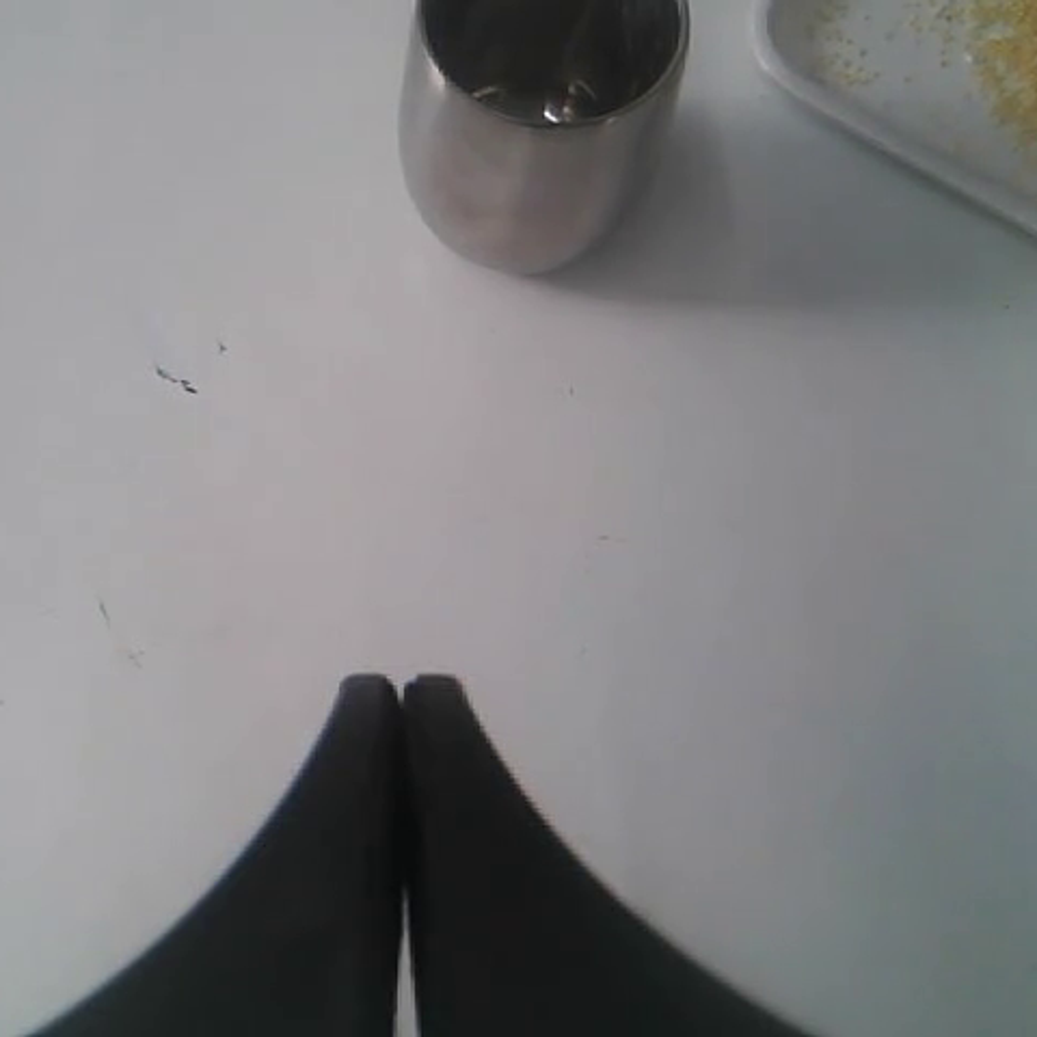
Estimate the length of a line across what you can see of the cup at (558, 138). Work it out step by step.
True span ≈ 6.7 cm
Edge pixels: (400, 138), (655, 138)
Span in the image = 655 - 400 = 255 px
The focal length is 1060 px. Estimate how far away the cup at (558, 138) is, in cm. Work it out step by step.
Depth = focal length × true span / span in the image = 1060 × 6.7 / 255 = 27.9 cm
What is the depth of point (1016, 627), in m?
0.290
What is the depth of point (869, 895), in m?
0.263
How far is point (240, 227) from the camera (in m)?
0.336
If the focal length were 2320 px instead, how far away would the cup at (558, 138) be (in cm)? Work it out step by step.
Depth = focal length × true span / span in the image = 2320 × 6.7 / 255 = 61.0 cm
